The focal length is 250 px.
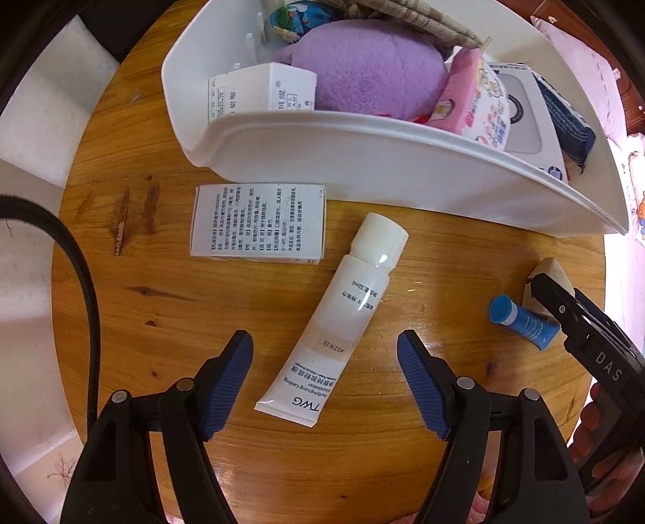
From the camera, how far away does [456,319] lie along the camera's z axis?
0.15 m

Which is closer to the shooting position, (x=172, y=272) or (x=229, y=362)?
(x=229, y=362)

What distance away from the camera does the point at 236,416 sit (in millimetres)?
129

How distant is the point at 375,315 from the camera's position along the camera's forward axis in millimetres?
142

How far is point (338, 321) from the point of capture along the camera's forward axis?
0.13 m

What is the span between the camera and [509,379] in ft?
0.50

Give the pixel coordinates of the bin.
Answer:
[363, 161]

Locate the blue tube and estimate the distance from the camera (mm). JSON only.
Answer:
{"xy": [524, 323], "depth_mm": 136}

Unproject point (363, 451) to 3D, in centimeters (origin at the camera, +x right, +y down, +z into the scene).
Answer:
(2.8, 12.4, 13.5)

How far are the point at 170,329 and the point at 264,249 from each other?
79 mm

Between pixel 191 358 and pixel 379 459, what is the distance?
14.6cm

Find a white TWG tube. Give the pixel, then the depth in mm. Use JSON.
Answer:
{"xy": [339, 319], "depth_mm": 128}

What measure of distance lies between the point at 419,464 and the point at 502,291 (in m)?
0.15

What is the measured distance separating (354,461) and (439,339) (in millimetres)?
103

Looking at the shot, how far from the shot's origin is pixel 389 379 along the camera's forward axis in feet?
0.46

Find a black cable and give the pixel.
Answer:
[86, 282]

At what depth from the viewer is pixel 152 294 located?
129mm

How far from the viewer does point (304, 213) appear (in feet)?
0.42

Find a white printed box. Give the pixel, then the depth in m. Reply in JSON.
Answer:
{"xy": [258, 224], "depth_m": 0.127}

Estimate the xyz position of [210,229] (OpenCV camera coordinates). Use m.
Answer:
(-0.061, -0.022, 0.125)

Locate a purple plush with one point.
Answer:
[375, 69]

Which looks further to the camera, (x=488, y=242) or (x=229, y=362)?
(x=488, y=242)
